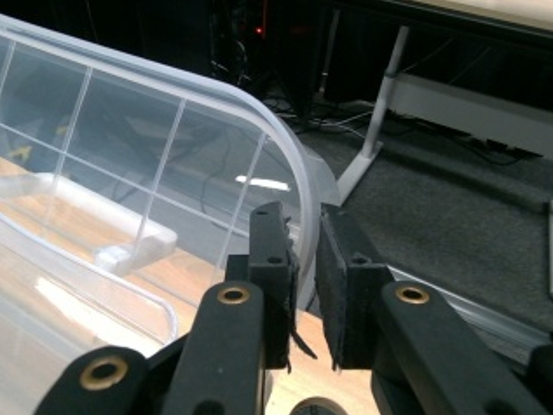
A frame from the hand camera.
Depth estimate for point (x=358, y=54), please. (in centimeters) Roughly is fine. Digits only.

172

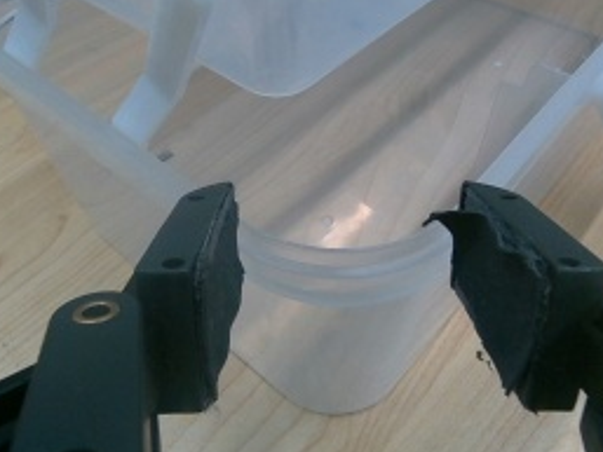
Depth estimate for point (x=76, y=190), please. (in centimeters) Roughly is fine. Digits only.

24

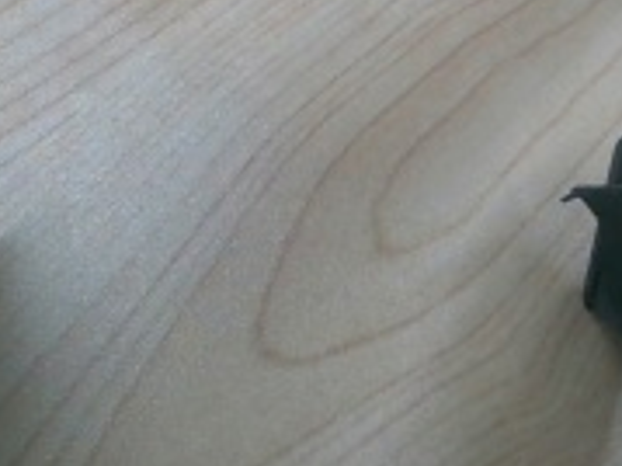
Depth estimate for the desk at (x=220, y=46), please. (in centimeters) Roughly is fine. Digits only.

12

